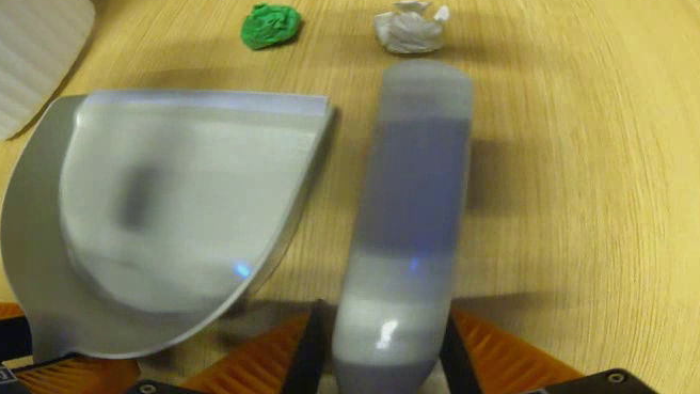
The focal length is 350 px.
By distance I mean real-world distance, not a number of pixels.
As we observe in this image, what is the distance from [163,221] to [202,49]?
12.1 cm

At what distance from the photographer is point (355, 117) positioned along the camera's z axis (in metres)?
0.169

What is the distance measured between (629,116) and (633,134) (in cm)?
1.3

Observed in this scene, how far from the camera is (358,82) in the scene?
0.173 meters

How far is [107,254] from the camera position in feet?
0.508

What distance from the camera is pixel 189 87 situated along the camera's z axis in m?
0.183

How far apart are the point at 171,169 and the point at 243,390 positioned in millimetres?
128

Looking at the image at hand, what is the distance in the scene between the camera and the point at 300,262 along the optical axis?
0.504 ft

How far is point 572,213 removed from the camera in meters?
0.146

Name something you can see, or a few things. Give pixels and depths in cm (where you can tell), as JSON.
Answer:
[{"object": "green scrap", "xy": [270, 25], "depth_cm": 17.4}, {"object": "broom", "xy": [403, 206]}, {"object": "white scrap", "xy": [411, 27]}, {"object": "worktop", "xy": [590, 152], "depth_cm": 15.3}]

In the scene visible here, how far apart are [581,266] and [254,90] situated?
0.196 meters

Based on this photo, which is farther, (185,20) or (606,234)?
(185,20)

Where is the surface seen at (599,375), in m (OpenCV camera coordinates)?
(0.068, 0.055, 0.065)

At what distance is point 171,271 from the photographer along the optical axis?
0.151 metres

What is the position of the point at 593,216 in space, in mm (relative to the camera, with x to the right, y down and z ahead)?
(121, 11, 144)

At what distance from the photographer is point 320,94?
0.174 meters
